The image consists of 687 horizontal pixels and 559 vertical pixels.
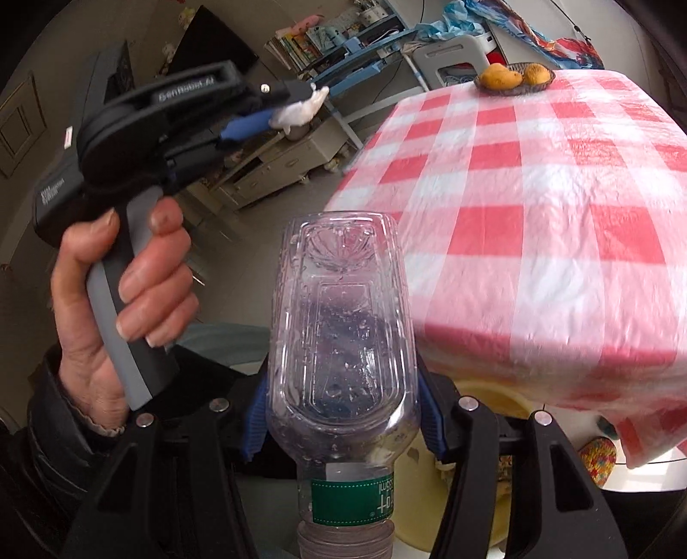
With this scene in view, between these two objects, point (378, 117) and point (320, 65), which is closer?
point (320, 65)

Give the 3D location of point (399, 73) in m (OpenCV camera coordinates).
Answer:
(0.308, -1.180, 1.072)

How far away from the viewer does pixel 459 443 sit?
6.2 cm

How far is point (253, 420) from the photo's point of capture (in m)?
0.075

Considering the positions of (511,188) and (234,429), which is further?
(511,188)

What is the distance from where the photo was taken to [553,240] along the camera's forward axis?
0.424ft

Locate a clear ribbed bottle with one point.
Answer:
(341, 331)

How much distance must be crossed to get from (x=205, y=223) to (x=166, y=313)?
439.2cm

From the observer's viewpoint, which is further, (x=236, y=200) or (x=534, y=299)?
(x=236, y=200)

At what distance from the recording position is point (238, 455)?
0.061m

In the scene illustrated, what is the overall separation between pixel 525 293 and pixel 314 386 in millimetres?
126

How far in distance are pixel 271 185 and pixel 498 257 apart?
2.075 metres

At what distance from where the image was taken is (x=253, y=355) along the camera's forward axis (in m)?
0.520

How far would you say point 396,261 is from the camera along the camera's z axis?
114 millimetres

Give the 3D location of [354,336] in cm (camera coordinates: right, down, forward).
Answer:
(0.4, 1.8, 10.0)

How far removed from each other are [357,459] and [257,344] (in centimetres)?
53.8

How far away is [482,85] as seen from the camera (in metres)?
0.272

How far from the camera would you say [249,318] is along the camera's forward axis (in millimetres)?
1213
